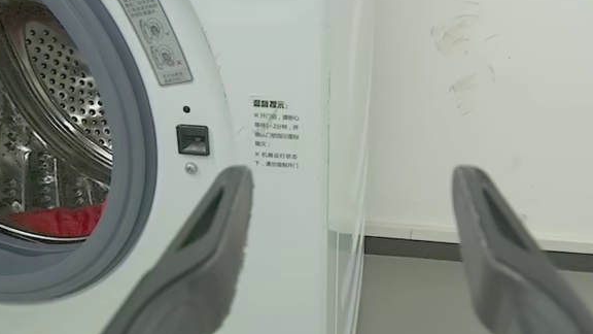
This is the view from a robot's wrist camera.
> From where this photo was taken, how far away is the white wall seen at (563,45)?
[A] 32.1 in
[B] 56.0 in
[A] 32.1 in
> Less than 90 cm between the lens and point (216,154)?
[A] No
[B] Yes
[B] Yes
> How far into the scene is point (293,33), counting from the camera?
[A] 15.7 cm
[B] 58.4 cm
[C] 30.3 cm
[C] 30.3 cm
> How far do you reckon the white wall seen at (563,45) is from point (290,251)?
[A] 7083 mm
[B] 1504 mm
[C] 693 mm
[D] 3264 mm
[C] 693 mm
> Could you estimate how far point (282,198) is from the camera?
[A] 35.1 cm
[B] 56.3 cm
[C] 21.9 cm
[A] 35.1 cm
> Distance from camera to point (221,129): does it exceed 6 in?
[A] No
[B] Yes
[B] Yes
